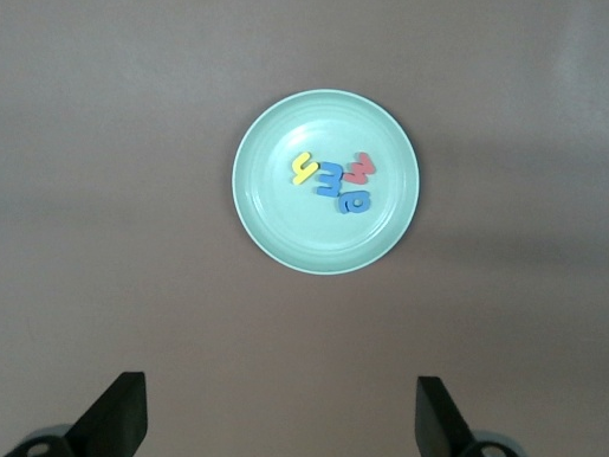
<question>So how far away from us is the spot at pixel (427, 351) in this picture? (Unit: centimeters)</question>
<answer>~55.8 centimeters</answer>
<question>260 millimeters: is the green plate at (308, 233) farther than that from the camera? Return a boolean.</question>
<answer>True</answer>
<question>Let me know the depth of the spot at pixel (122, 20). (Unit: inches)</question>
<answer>~19.4 inches</answer>
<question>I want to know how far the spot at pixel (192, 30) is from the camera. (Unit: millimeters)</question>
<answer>~489 millimeters</answer>
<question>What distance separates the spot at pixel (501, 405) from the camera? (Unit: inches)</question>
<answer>~22.4 inches</answer>
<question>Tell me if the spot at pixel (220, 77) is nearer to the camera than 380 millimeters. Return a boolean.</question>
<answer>False</answer>
